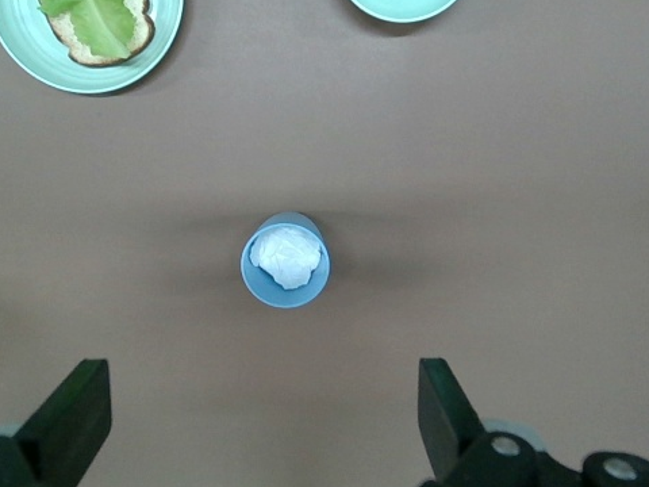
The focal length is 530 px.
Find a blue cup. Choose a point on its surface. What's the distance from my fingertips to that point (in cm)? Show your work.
Where the fingertips would meet: pixel (266, 370), depth ≈ 16.4 cm
Blue cup: pixel (260, 282), depth ≈ 50.1 cm
Forward = object depth − fingertip depth = 50.1 − 16.4 = 33.7 cm
Right of the fingertips ≈ -2.7 cm
Down from the fingertips ≈ 4.3 cm
Total distance = √(forward² + right² + down²) = √(33.7² + (-2.7)² + 4.3²) = 34.1 cm
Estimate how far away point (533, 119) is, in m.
0.543
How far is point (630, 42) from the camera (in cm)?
52.9
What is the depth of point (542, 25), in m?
0.529
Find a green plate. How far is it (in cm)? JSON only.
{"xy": [22, 30], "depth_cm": 53.4}
